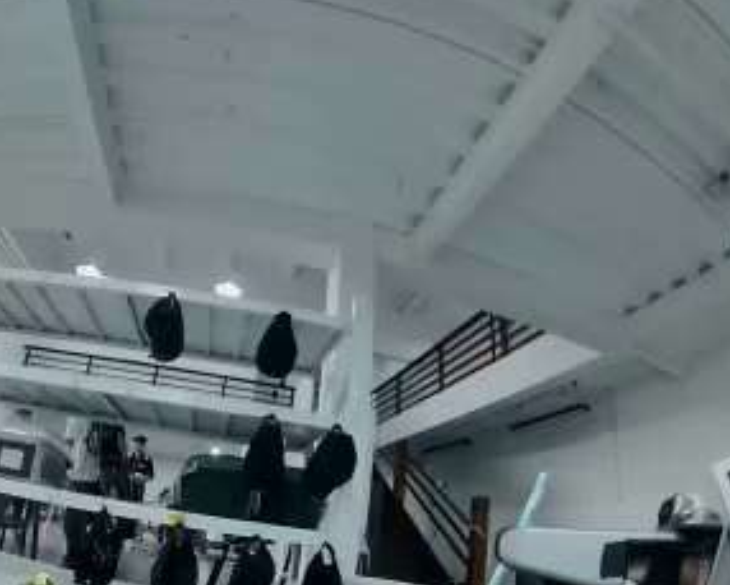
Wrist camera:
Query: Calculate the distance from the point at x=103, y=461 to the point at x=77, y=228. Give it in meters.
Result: 1.684 m.
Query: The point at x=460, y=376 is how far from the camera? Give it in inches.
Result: 208.2 in.
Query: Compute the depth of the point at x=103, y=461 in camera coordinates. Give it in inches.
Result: 85.6 in.
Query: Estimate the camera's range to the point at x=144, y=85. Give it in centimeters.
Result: 170.2 cm.
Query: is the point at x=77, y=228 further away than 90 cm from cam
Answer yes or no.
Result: Yes.
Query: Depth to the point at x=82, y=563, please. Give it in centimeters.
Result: 73.4 cm.
